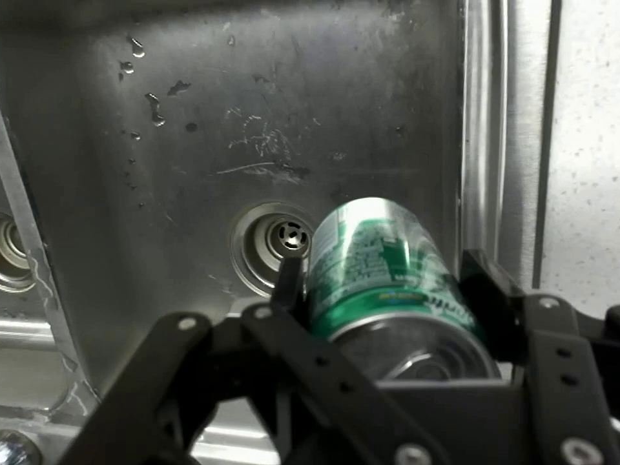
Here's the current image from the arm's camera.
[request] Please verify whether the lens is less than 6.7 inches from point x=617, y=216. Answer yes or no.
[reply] No.
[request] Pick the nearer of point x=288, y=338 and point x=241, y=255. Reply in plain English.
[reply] Checking point x=288, y=338 against point x=241, y=255, the one with less depth is point x=288, y=338.
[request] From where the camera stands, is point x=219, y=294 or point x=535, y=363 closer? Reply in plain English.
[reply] Of point x=219, y=294 and point x=535, y=363, the one in front from the camera's view is point x=535, y=363.
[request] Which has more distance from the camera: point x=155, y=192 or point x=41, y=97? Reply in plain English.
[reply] Of point x=41, y=97 and point x=155, y=192, the one farther from the camera is point x=155, y=192.
